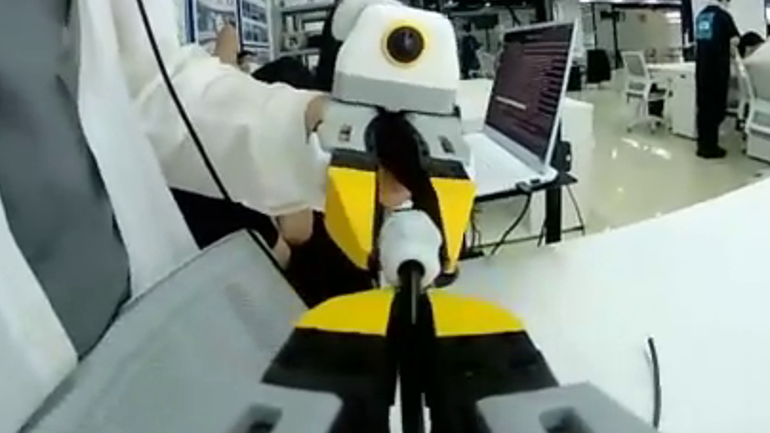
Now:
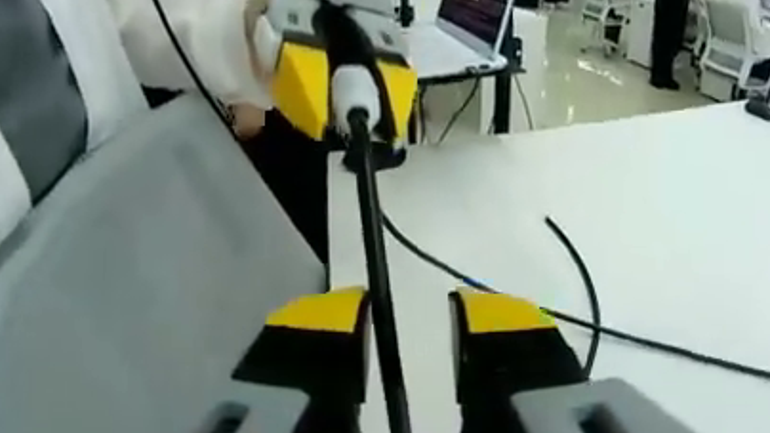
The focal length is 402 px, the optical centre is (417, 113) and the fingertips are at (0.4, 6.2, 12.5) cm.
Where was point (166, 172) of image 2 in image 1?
[215, 316]
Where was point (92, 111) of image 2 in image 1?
[135, 261]
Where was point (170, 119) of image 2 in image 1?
[217, 262]
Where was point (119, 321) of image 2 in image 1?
out of view
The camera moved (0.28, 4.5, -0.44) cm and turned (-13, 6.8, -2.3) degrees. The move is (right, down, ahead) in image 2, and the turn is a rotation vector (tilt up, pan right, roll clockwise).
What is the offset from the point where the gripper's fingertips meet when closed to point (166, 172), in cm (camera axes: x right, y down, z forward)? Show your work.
Same point in image 1: (215, 316)
Lens distortion: too large to triangulate
Depth ≈ 25.7 cm
Right of the camera ≈ -18.8 cm
Down from the camera ≈ 4.5 cm
From the fingertips = (right, down, depth) − fingertips = (-18.8, 4.5, 25.7) − (0.4, 6.2, 12.5) = (-19.2, -1.7, 13.2) cm
Between the fingers? no
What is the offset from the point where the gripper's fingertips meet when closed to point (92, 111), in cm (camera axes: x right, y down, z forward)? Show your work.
Same point in image 1: (135, 261)
Lens distortion: too large to triangulate
Depth ≈ 20.5 cm
Right of the camera ≈ -21.9 cm
Down from the camera ≈ -0.1 cm
From the fingertips = (right, down, depth) − fingertips = (-21.9, -0.1, 20.5) − (0.4, 6.2, 12.5) = (-22.3, -6.3, 8.0) cm
Between the fingers? no
